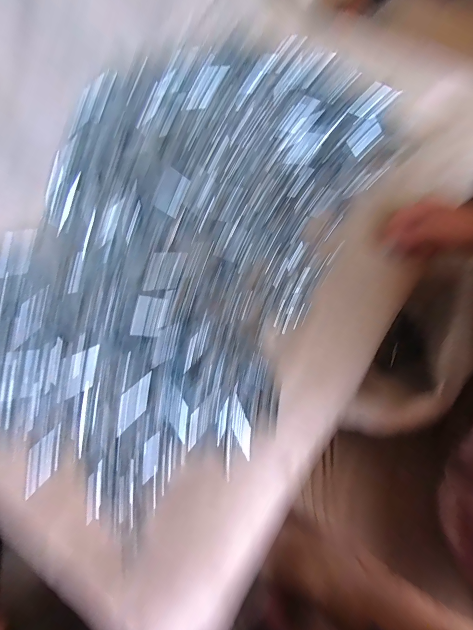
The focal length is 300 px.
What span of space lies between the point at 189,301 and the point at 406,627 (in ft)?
2.387

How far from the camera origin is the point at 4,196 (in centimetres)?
42.5

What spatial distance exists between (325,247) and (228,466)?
0.319 metres

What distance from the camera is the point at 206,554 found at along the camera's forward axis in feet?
0.951

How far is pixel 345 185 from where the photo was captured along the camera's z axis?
47.1cm

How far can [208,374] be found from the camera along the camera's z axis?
0.340m

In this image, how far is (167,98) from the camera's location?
1.388 feet

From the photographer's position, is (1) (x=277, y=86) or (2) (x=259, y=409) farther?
(1) (x=277, y=86)

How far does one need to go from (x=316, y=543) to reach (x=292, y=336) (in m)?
0.533

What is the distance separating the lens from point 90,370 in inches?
13.44

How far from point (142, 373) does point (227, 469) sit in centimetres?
13.6

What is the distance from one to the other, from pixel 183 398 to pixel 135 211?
25.0 centimetres

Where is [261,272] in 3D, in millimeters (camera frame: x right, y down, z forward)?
(35, -60, 420)

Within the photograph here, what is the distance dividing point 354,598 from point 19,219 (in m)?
0.886

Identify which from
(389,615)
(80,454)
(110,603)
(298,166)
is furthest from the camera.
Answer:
(389,615)

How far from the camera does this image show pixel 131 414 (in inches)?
12.78

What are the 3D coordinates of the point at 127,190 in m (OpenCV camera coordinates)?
(-0.145, -0.165, 0.403)

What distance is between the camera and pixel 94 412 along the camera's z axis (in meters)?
0.335

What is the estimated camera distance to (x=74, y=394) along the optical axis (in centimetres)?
34.1

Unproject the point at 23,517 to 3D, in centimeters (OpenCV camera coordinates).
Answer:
(-22.2, 21.1, 31.6)

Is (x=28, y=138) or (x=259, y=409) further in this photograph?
(x=28, y=138)

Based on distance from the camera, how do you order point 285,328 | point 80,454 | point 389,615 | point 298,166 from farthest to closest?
point 389,615 → point 298,166 → point 285,328 → point 80,454

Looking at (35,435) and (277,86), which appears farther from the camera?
(277,86)
